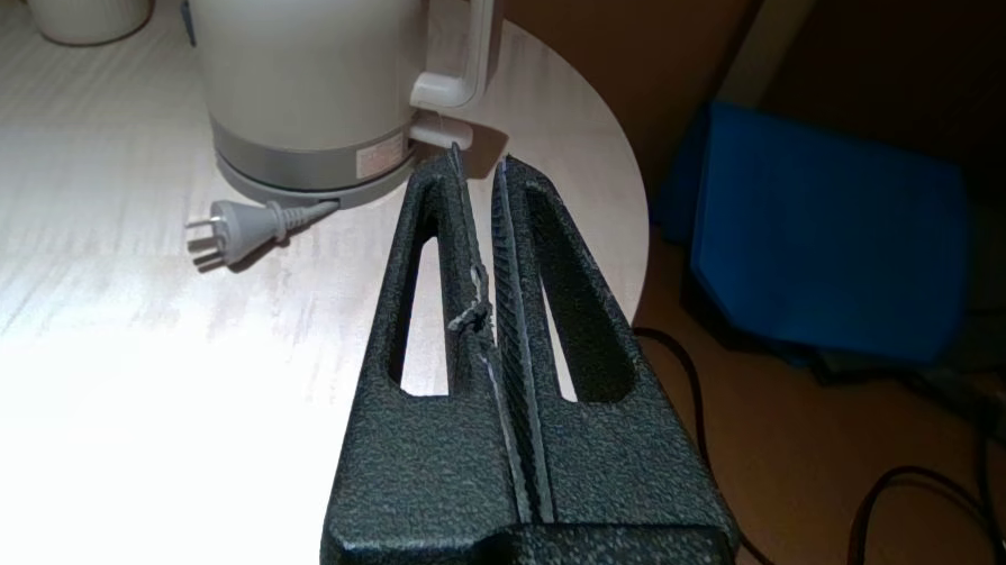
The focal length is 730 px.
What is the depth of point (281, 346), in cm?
37.8
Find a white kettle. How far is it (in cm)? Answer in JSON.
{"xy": [320, 10], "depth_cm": 36.1}
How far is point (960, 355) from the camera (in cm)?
70.8
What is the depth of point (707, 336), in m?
0.755
